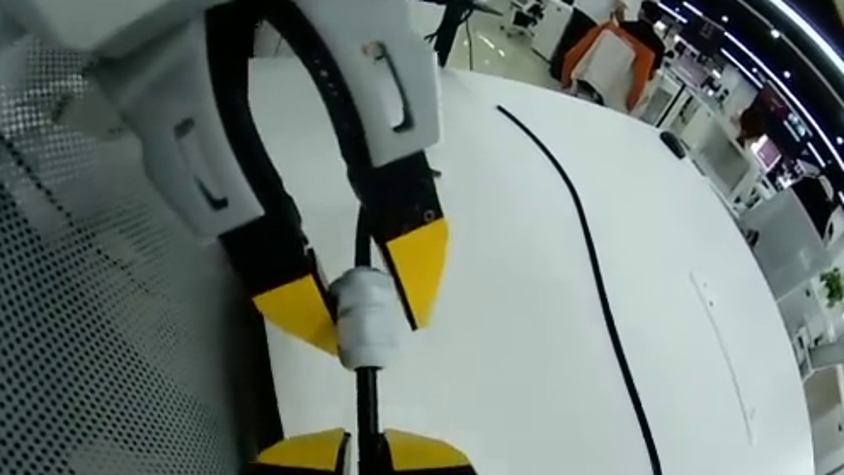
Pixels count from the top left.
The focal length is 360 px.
how wide would u say the gland @ (361, 319) is
(in mm) Roughly is fine.
=> 21 millimetres
How long does the gland @ (361, 319) measure from end to end? (in mm) Roughly is fine.
=> 33 millimetres
